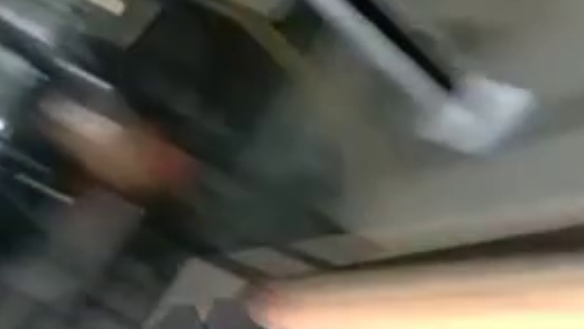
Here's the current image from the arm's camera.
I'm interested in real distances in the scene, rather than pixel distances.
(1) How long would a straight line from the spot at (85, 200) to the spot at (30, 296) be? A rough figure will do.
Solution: 0.5 m.
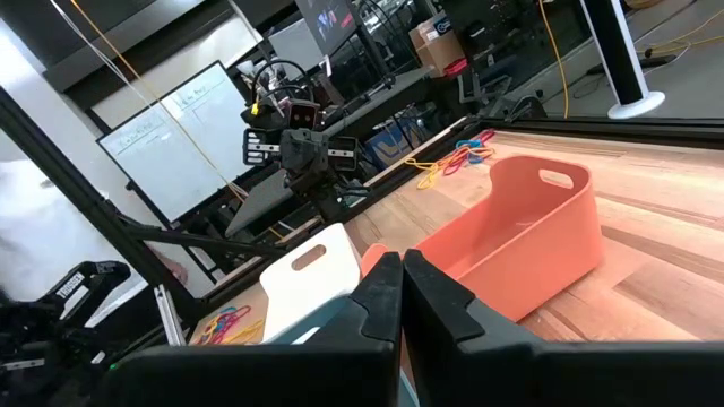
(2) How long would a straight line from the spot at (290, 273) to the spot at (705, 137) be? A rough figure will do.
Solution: 0.5 m.
